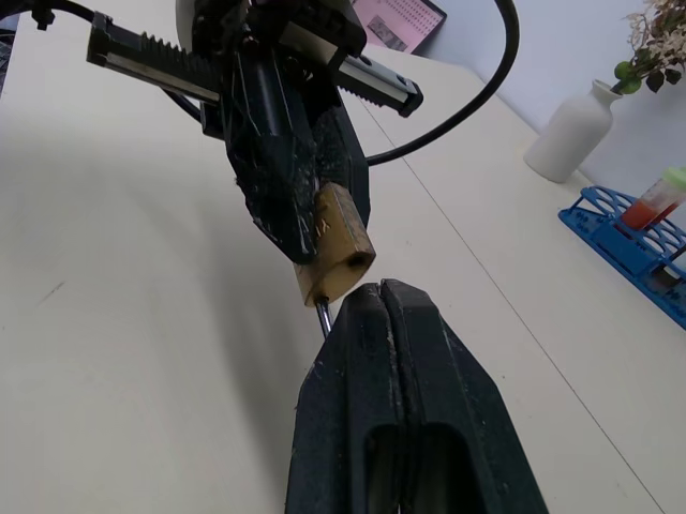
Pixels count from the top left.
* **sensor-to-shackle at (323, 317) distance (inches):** 4.2
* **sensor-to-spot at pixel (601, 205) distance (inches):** 22.0
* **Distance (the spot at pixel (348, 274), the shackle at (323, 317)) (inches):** 0.6
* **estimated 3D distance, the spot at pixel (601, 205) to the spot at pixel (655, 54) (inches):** 7.7
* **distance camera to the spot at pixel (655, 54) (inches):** 20.7
